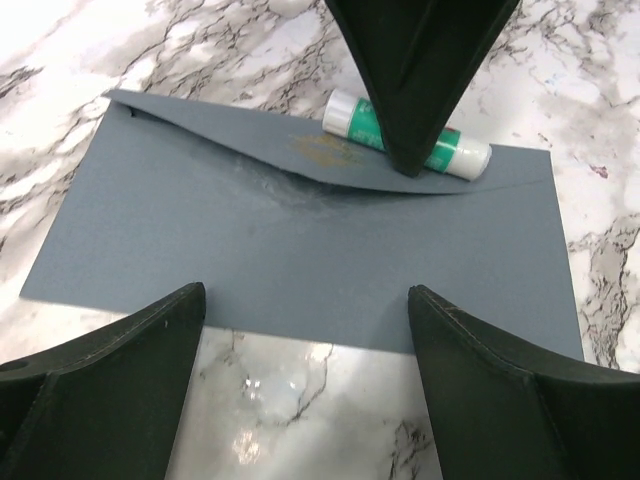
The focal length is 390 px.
What's the distance between the gripper's fingertips and the envelope at (307, 239)?
1: 0.5 in 2: 1.1 in 3: 0.2 in 4: 0.1 in
2: 1.1 in
How far does the hand need to go straight ahead to be even with the green-and-white glue stick?
1: 4.5 in 2: 2.2 in 3: 9.0 in 4: 1.1 in
2: 2.2 in
How much lateral travel brings the tool tip in line with the green-and-white glue stick?
1: left: 2.6 in 2: right: 2.6 in
2: right: 2.6 in
